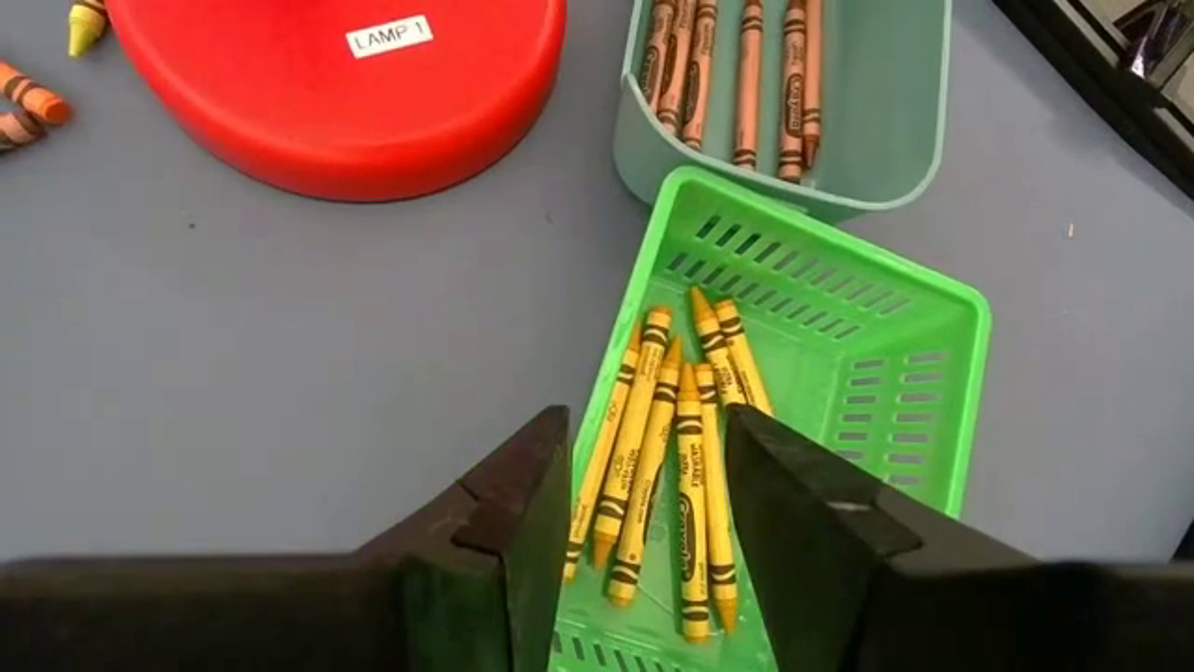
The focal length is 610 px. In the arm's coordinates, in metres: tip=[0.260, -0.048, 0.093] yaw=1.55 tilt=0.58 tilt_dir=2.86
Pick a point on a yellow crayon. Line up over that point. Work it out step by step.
Yellow crayon: pixel (631, 544)
Spot straight below the gripper: (577, 449)
Error right in the image ≈ 0.017 m
Error up in the image ≈ -0.031 m
Image right, in the arm's axes = (cos(yaw), sin(yaw)) = (cos(1.55), sin(1.55)) = (0.021, 1.000)
Image up, in the arm's axes = (-sin(yaw), cos(yaw)) = (-1.000, 0.021)
Move = error right × image right + error up × image up = 0.017 × (0.021, 1.000) + (-0.031) × (-1.000, 0.021) = (0.031, 0.016) m
New position = tip + move = (0.260, -0.048) + (0.031, 0.016) = (0.291, -0.032) m
Length of the move = √(0.031² + 0.016²) = 0.035 m
Lined up to begin with (within 0.02 m)? 0.035 ≥ 0.02, so no
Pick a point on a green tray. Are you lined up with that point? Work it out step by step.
Green tray: pixel (885, 81)
Spot straight below the gripper: (577, 449)
Error right in the image ≈ 0.110 m
Error up in the image ≈ 0.133 m
Image right, in the arm's axes = (cos(yaw), sin(yaw)) = (cos(1.55), sin(1.55)) = (0.021, 1.000)
Image up, in the arm's axes = (-sin(yaw), cos(yaw)) = (-1.000, 0.021)
Move = error right × image right + error up × image up = 0.110 × (0.021, 1.000) + 0.133 × (-1.000, 0.021) = (-0.131, 0.113) m
New position = tip + move = (0.260, -0.048) + (-0.131, 0.113) = (0.129, 0.065) m
Length of the move = √((-0.131)² + 0.113²) = 0.173 m
Lined up (within 0.02 m)? 0.173 ≥ 0.02, so no
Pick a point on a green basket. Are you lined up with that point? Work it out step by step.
Green basket: pixel (868, 329)
Spot straight below the gripper: (577, 449)
Error right in the image ≈ 0.103 m
Error up in the image ≈ 0.042 m
Image right, in the arm's axes = (cos(yaw), sin(yaw)) = (cos(1.55), sin(1.55)) = (0.021, 1.000)
Image up, in the arm's axes = (-sin(yaw), cos(yaw)) = (-1.000, 0.021)
Move = error right × image right + error up × image up = 0.103 × (0.021, 1.000) + 0.042 × (-1.000, 0.021) = (-0.040, 0.104) m
New position = tip + move = (0.260, -0.048) + (-0.040, 0.104) = (0.220, 0.056) m
Length of the move = √((-0.040)² + 0.104²) = 0.111 m
Lined up (within 0.02 m)? 0.111 ≥ 0.02, so no
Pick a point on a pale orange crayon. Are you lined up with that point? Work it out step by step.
Pale orange crayon: pixel (749, 94)
Spot straight below the gripper: (577, 449)
Error right in the image ≈ 0.066 m
Error up in the image ≈ 0.137 m
Image right, in the arm's axes = (cos(yaw), sin(yaw)) = (cos(1.55), sin(1.55)) = (0.021, 1.000)
Image up, in the arm's axes = (-sin(yaw), cos(yaw)) = (-1.000, 0.021)
Move = error right × image right + error up × image up = 0.066 × (0.021, 1.000) + 0.137 × (-1.000, 0.021) = (-0.136, 0.069) m
New position = tip + move = (0.260, -0.048) + (-0.136, 0.069) = (0.124, 0.021) m
Length of the move = √((-0.136)² + 0.069²) = 0.153 m
Lined up (within 0.02 m)? 0.153 ≥ 0.02, so no
